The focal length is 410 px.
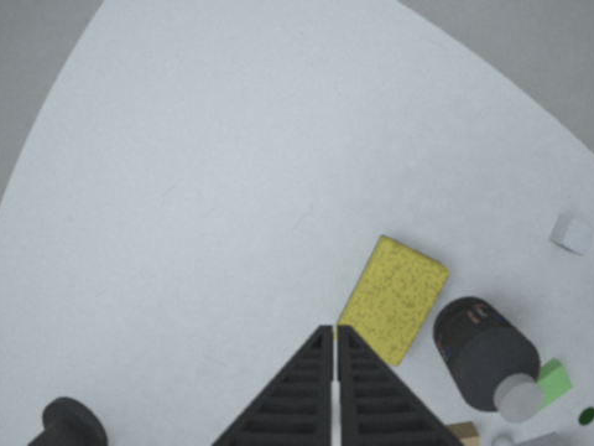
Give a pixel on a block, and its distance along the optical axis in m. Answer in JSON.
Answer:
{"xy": [552, 382], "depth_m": 0.319}

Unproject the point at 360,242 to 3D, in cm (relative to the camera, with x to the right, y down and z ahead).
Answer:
(5.4, 1.6, 34.7)

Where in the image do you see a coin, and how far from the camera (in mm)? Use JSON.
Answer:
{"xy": [587, 416], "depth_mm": 335}

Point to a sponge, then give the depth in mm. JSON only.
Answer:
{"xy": [394, 297], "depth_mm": 314}

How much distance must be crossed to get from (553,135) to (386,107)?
0.158 meters

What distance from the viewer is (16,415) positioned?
1.396 feet

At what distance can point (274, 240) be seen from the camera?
35.6 centimetres

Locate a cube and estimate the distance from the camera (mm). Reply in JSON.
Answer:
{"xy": [465, 432], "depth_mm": 334}

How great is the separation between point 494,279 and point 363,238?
0.126 meters

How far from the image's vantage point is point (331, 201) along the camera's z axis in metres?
0.346

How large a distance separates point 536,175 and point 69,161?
0.449 m

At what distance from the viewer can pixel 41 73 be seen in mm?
1036

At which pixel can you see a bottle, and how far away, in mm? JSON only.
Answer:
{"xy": [489, 359], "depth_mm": 238}

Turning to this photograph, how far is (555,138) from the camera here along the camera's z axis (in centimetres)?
31.5

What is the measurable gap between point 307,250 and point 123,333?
21.0 centimetres

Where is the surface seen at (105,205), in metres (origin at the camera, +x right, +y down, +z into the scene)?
(-0.187, -0.017, 0.372)

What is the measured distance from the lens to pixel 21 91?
105.1cm

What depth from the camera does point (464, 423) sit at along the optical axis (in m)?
0.351

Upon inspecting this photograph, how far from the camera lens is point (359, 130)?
0.337 m
